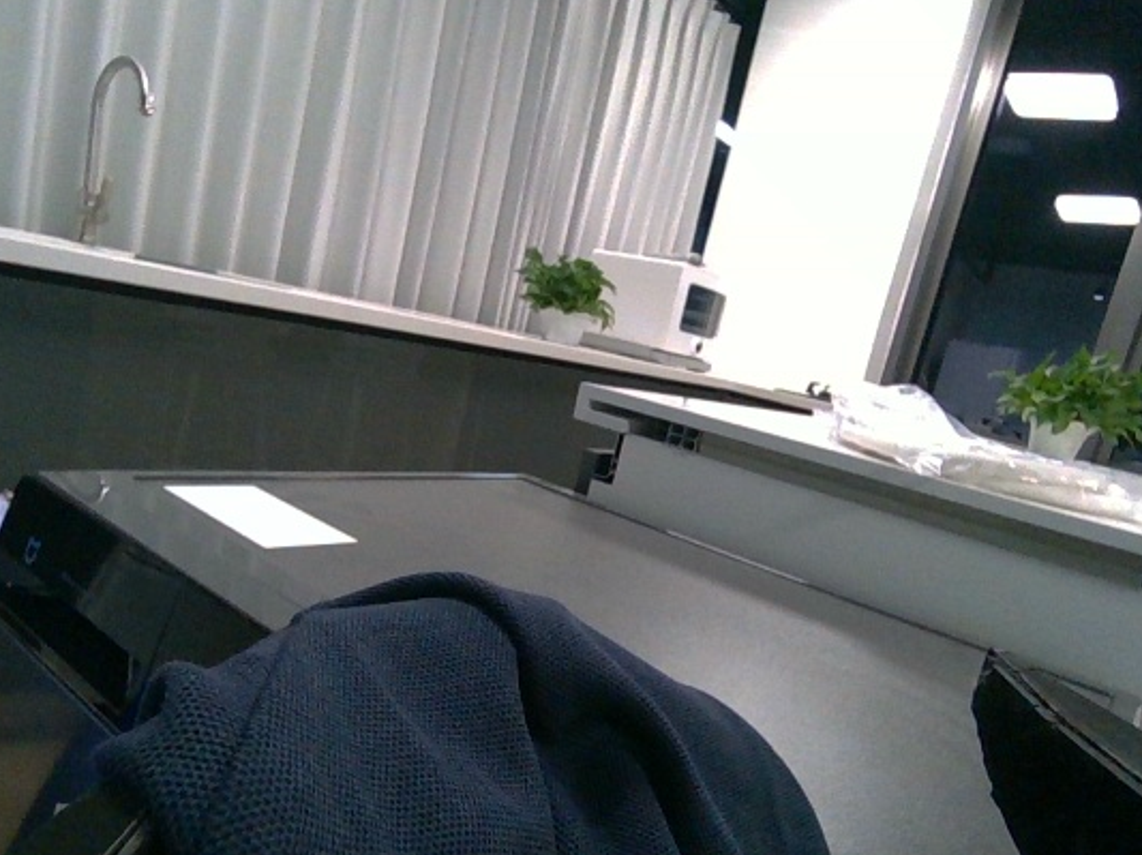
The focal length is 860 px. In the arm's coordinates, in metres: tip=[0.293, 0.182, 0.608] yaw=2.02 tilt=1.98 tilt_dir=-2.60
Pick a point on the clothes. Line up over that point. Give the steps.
Clothes: at (470, 800)
Where the gripper would land: (564, 825)
Error right in the image ≈ -0.012 m
Error up in the image ≈ -0.009 m (measured in the arm's xy plane; from this camera angle, the point appears above the landing spot)
Image right, in the arm's axes = (cos(yaw), sin(yaw)) = (cos(2.02), sin(2.02)) = (-0.434, 0.901)
Image up, in the arm's axes = (-sin(yaw), cos(yaw)) = (-0.901, -0.434)
Move = error right × image right + error up × image up = -0.012 × (-0.434, 0.901) + (-0.009) × (-0.901, -0.434) = (0.013, -0.007) m
Target = tip + move = (0.293, 0.182) + (0.013, -0.007) = (0.306, 0.175) m
Distance to move = √(0.013² + (-0.007)²) = 0.015 m
Already lined up (within 0.02 m)? 0.015 < 0.02, so yes
